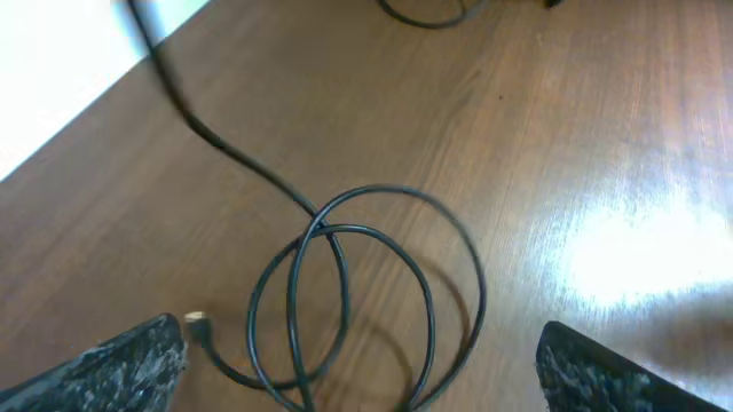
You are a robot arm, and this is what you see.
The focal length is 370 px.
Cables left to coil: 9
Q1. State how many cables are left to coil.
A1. 9 cables

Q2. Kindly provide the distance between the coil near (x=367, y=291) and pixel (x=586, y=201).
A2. 23.8 cm

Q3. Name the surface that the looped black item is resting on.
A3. A brown wooden surface

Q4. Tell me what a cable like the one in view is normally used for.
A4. Carrying power or data

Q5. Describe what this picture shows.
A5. A thin black cable lies in loose loops on a shiny brown wood-grain surface, with dark gripper fingertips at the lower edges and a bright reflection on the right.

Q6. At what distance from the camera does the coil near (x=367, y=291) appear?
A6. 32.3 cm

